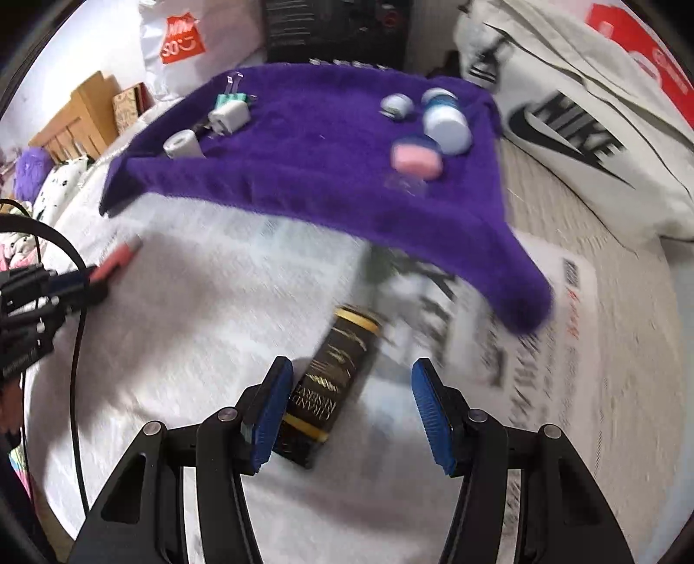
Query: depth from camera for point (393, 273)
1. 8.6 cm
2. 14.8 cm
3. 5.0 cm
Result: 2.
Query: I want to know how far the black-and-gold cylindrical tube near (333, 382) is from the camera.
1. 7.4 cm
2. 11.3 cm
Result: 2.
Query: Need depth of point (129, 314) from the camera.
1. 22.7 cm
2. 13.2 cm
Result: 2.
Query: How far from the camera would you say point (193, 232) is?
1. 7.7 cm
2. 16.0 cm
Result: 2.
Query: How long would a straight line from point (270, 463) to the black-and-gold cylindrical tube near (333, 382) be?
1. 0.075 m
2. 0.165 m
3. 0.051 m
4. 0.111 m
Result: 3.
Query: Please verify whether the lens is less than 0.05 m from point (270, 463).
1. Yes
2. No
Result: 2.
